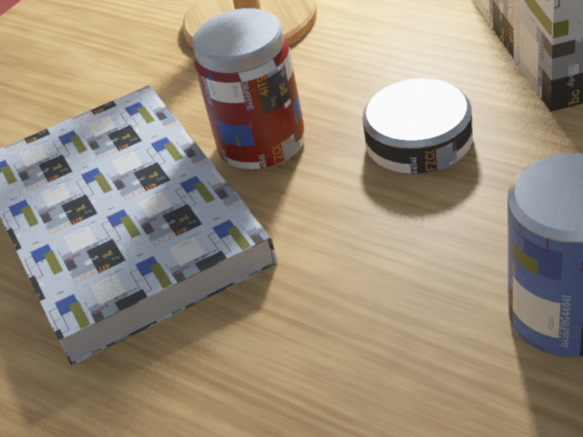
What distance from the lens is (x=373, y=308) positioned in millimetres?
657

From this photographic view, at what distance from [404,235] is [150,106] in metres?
0.26

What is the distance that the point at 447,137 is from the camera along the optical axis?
72.5 centimetres

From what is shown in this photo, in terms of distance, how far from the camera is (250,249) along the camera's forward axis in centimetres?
68.3

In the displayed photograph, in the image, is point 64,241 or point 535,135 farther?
point 535,135

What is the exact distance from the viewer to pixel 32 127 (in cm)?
87.6

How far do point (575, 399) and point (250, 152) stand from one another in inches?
12.43

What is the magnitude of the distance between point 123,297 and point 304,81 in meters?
0.29

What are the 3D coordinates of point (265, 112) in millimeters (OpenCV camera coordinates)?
(-20, -81, 738)

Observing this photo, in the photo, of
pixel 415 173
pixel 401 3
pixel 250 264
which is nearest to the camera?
pixel 250 264

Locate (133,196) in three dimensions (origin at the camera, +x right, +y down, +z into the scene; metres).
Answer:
(-0.121, -0.017, 0.739)

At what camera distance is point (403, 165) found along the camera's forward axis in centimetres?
73.9

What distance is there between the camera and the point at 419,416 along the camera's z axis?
588 millimetres

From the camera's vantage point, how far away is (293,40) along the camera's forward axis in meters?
0.90

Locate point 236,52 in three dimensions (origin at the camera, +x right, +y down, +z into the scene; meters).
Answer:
(-0.040, -0.122, 0.709)

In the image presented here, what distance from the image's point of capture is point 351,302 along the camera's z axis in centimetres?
66.4

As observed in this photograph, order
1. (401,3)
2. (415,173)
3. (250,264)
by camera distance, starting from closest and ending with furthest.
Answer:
1. (250,264)
2. (415,173)
3. (401,3)

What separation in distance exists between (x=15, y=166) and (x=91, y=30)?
0.803 ft

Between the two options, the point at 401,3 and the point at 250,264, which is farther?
the point at 401,3

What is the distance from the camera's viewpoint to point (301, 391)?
24.24 inches

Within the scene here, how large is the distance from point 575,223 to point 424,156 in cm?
21.0

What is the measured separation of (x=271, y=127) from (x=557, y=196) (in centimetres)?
26.6
